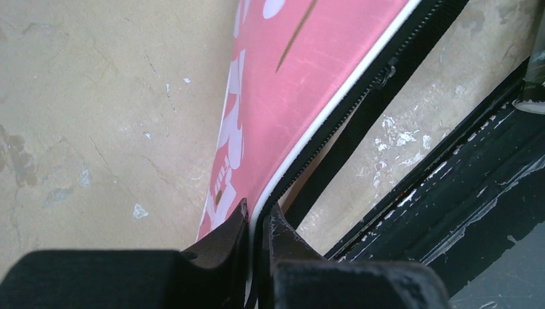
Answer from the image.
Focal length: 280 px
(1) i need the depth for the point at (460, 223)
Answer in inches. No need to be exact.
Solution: 11 inches
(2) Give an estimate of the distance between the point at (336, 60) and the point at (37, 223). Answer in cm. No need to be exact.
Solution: 37 centimeters
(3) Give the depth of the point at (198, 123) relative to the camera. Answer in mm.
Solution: 285 millimeters
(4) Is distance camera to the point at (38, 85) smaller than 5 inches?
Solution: nope
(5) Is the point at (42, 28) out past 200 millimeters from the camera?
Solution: yep
